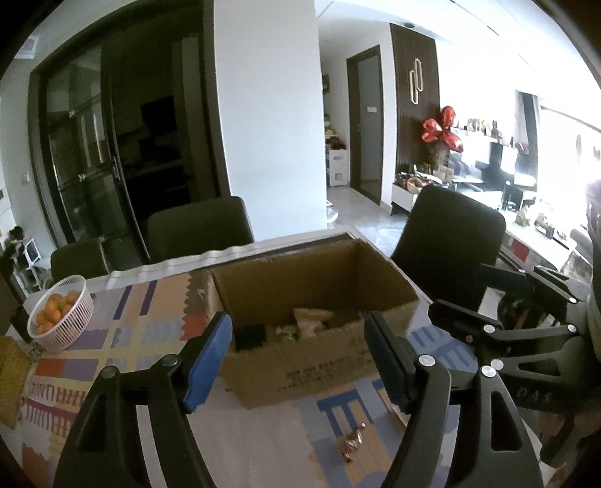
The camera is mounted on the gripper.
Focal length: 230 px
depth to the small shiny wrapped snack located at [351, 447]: 20.7 cm.
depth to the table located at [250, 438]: 23.4 cm.
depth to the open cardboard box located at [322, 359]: 23.3 cm.
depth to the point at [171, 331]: 39.9 cm.
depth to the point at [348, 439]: 21.8 cm.
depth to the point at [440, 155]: 214.4 cm.
